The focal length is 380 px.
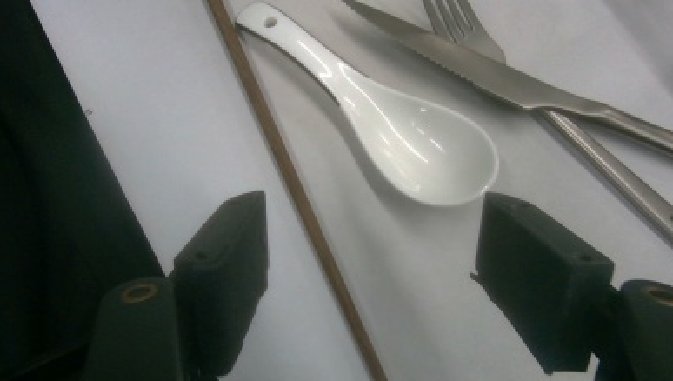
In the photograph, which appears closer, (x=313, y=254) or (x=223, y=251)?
(x=223, y=251)

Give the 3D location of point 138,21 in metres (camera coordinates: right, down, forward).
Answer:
(-0.093, -0.079, 0.176)

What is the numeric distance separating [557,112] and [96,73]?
0.207 m

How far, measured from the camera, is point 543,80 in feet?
0.581

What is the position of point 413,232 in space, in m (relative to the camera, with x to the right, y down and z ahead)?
(0.033, 0.018, 0.161)

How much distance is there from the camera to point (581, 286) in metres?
0.066

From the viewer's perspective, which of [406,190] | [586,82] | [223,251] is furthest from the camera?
[586,82]

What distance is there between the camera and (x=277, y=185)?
0.535ft

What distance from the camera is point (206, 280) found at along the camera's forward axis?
66 millimetres

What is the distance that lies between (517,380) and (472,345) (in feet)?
0.073

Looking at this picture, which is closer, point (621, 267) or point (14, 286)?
point (621, 267)

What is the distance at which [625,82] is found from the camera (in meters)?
0.178

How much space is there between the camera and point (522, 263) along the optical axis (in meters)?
0.079

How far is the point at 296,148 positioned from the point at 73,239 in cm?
13.1

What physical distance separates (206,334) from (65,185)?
17.2 centimetres

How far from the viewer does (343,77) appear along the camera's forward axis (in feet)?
0.528

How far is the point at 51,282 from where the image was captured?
0.195m

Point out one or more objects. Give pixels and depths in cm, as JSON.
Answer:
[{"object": "white spoon", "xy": [388, 126], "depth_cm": 15.9}]
